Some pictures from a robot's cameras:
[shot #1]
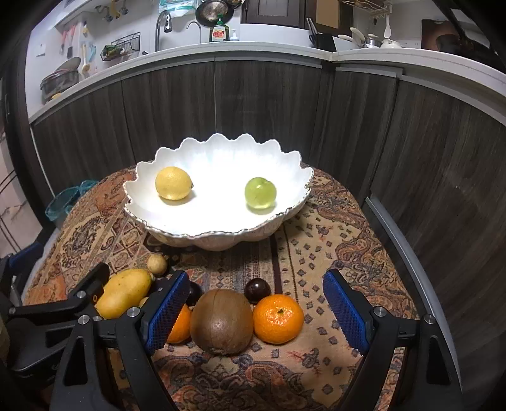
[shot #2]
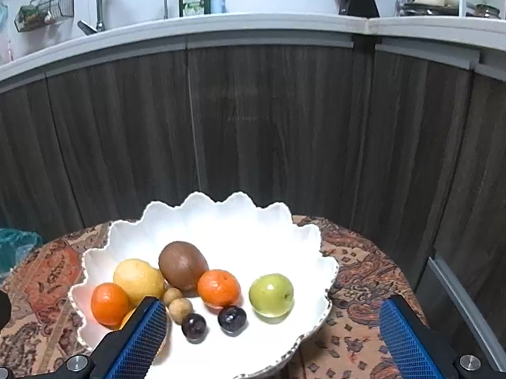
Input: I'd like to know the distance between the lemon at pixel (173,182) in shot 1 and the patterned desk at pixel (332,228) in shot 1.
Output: Around 25.3 cm
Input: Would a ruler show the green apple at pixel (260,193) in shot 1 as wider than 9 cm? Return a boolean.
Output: False
